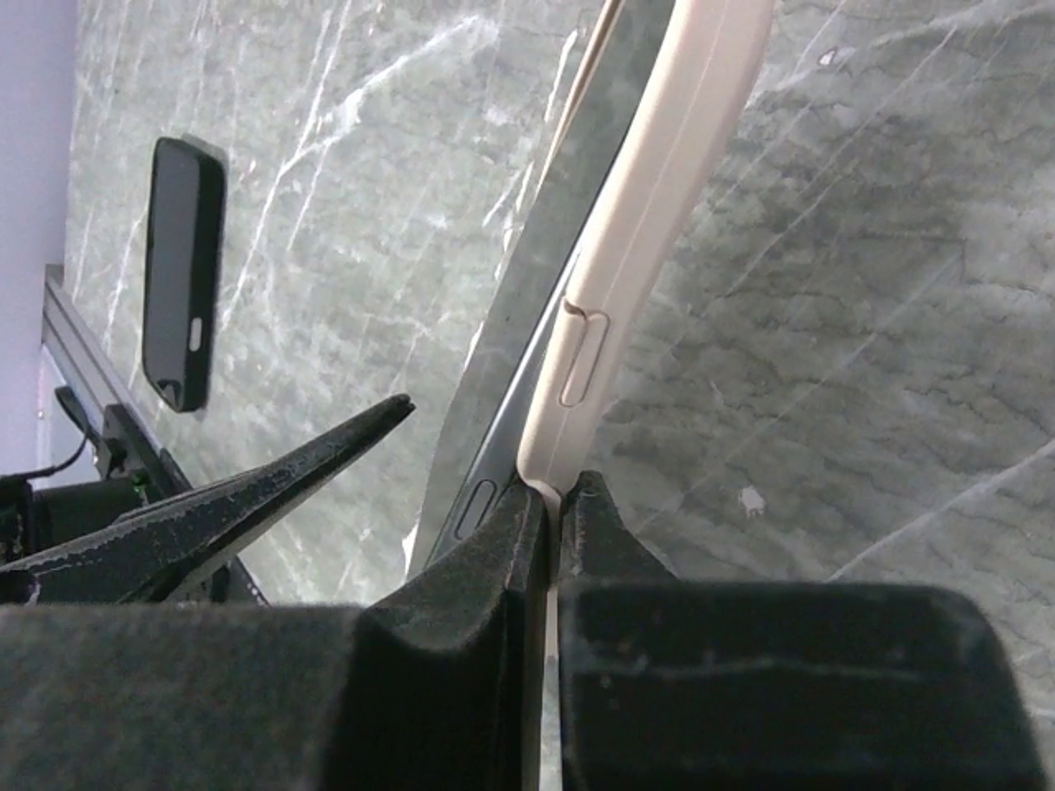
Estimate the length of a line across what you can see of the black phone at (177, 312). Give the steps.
Actual span: about 15.4 cm
Edges: (170, 405), (192, 142)
Apparent span = sqrt((192 - 170)^2 + (405 - 142)^2) = 264 px
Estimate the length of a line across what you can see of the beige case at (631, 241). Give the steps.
Actual span: about 1.2 cm
Edges: (587, 223), (666, 255)
Apparent span = sqrt((666 - 587)^2 + (255 - 223)^2) = 85 px
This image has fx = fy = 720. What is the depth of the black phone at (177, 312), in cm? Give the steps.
Depth = focal length * actual span / apparent span = 720 * 15.4 / 264 = 42.0 cm
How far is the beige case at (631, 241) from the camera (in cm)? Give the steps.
Depth = focal length * actual span / apparent span = 720 * 1.2 / 85 = 10.2 cm
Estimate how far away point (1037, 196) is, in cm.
14.0
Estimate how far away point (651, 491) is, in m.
0.211
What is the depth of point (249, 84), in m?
0.355
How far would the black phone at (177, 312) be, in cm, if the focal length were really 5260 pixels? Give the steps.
Depth = focal length * actual span / apparent span = 5260 * 15.4 / 264 = 306.8 cm
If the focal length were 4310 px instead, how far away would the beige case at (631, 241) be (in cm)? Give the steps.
Depth = focal length * actual span / apparent span = 4310 * 1.2 / 85 = 60.8 cm
